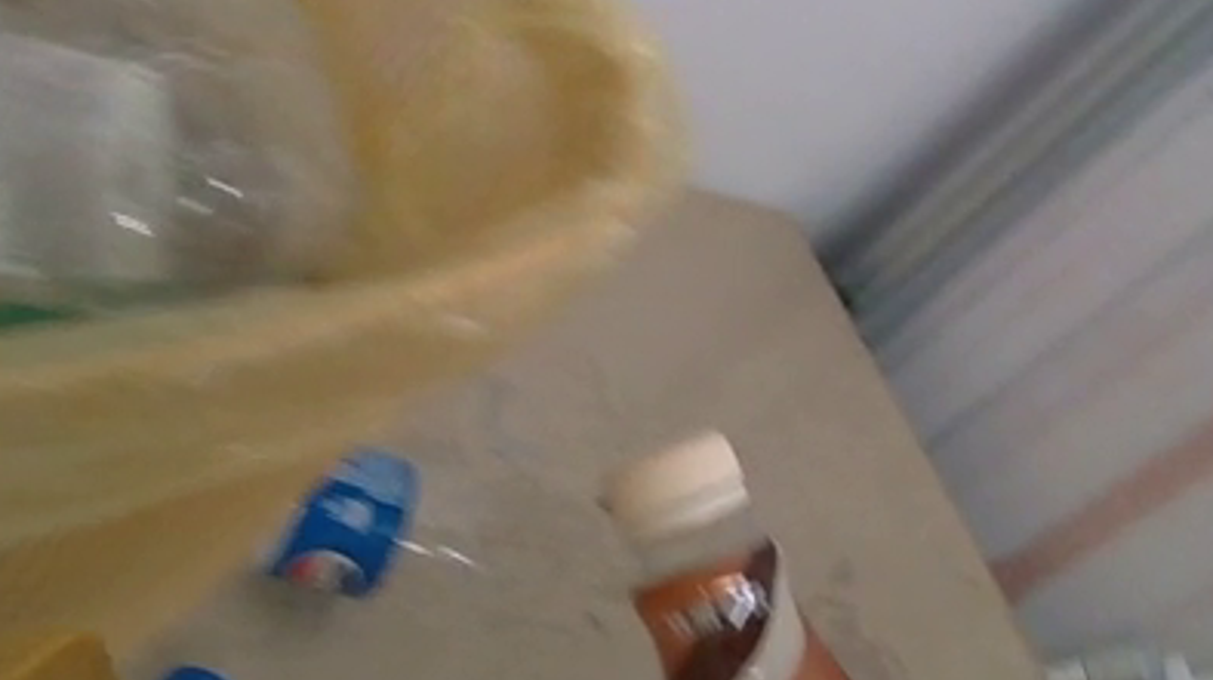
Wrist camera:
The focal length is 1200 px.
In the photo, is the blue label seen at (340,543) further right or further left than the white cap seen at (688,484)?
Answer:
Left
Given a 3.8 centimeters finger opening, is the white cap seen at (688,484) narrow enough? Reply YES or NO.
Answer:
YES
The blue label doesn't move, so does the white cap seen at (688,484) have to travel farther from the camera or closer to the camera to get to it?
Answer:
Farther
